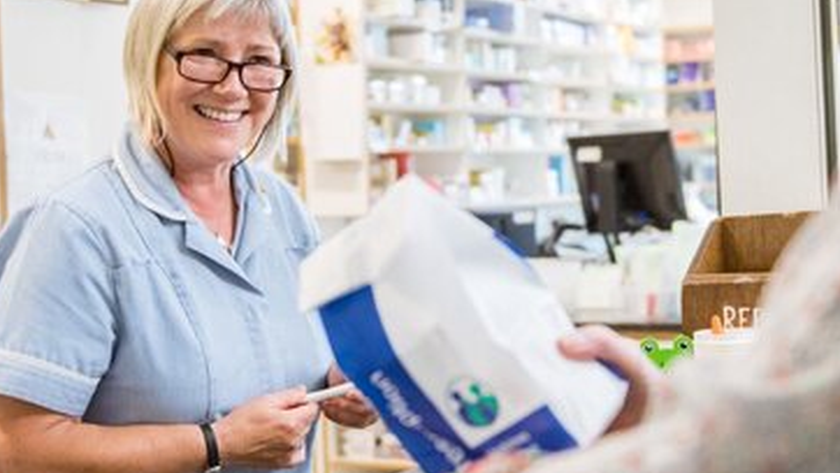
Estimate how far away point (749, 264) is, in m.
2.534
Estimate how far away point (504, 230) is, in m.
6.785
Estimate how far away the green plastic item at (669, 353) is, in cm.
205.8
